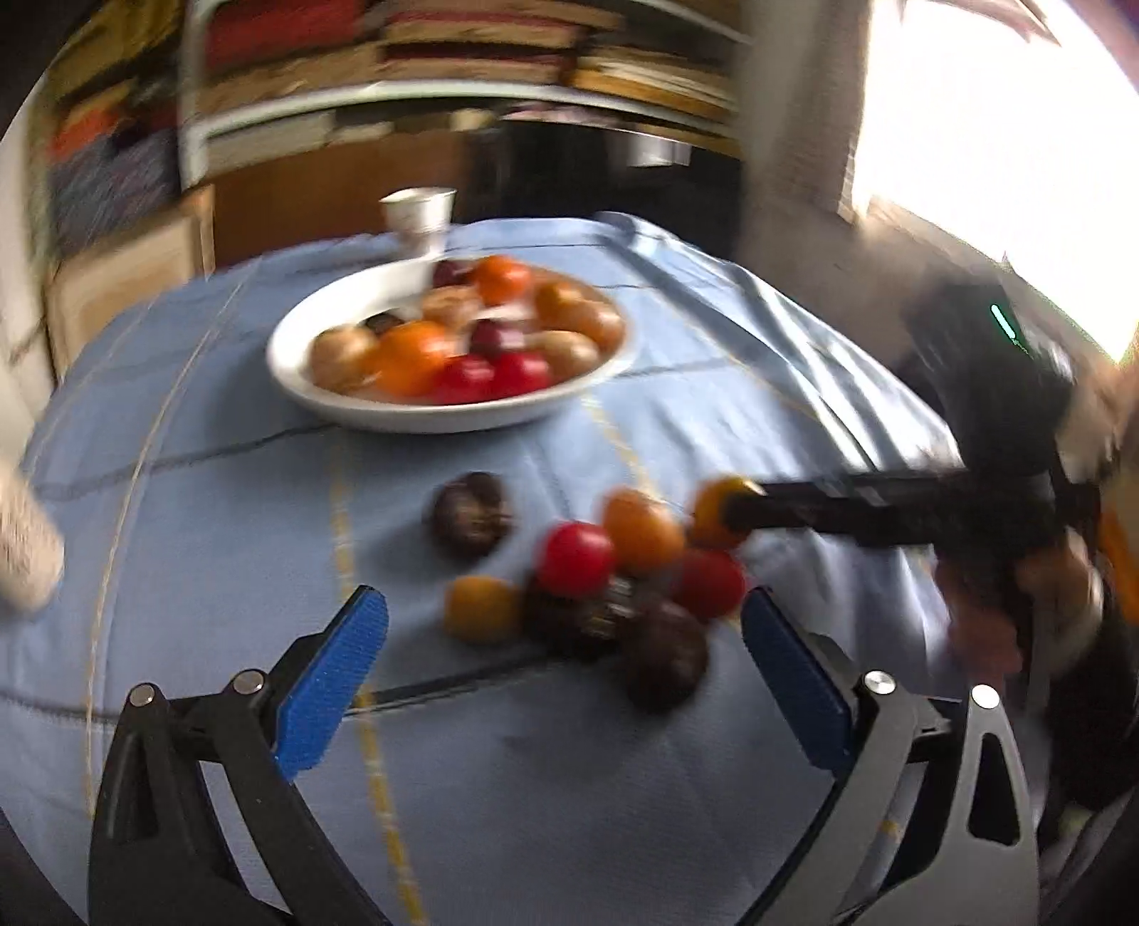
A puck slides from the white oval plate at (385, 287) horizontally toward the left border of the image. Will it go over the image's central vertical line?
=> No.
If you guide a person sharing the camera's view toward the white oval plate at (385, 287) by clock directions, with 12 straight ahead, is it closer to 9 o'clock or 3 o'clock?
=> 9 o'clock.
